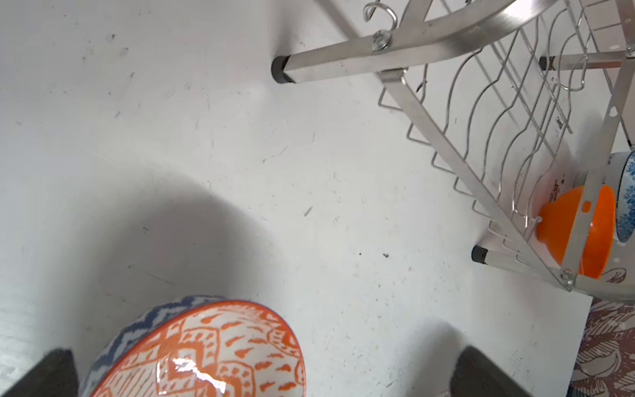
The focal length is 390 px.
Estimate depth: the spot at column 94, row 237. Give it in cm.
17.8 cm.
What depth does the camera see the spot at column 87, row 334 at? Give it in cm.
18.6 cm.
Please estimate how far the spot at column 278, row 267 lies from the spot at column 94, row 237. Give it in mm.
120 mm.
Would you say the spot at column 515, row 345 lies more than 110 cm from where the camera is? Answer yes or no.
No.
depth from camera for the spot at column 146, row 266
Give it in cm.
20.0 cm.
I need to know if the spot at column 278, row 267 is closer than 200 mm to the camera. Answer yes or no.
No.
